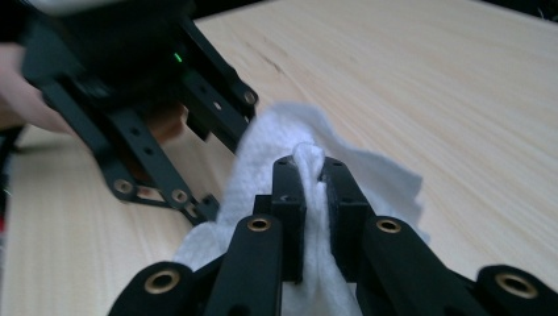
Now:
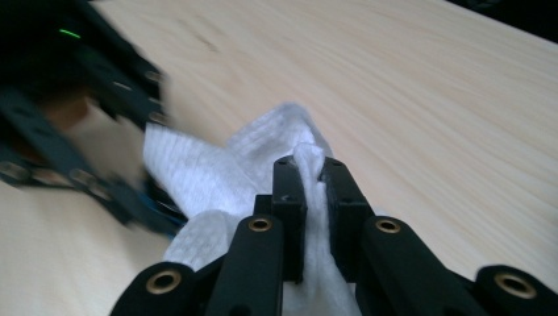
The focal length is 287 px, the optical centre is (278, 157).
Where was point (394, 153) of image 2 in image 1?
[474, 176]
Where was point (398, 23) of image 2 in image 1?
[468, 40]
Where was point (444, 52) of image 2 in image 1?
[525, 68]
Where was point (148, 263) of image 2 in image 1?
hidden
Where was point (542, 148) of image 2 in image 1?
out of view
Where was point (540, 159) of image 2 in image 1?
out of view
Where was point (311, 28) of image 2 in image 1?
[374, 47]
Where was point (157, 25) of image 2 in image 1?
[226, 48]
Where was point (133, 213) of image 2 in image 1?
moved
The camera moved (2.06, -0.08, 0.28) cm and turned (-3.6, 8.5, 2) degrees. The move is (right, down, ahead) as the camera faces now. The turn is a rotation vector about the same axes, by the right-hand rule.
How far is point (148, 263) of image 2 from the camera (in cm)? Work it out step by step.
Same point in image 1: hidden, so can't triangulate
Estimated depth ≈ 16.6 cm
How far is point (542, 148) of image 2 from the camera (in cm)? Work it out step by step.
Same point in image 1: out of view, so can't triangulate
Estimated depth ≈ 23.1 cm
